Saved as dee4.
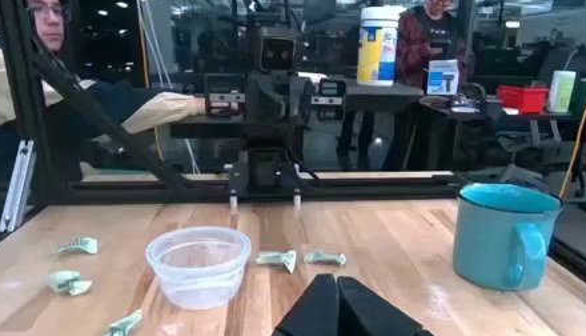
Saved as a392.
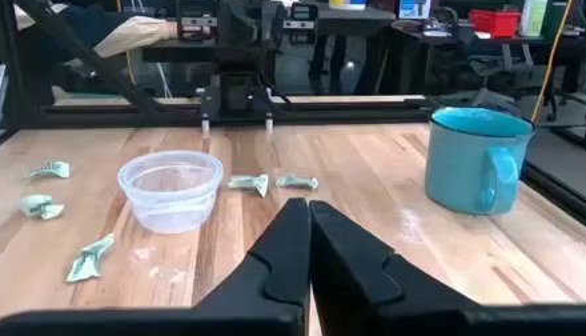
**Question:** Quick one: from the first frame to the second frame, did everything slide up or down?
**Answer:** up

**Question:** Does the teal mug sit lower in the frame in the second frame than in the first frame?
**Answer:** no

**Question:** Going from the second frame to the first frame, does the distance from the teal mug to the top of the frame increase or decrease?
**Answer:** increase

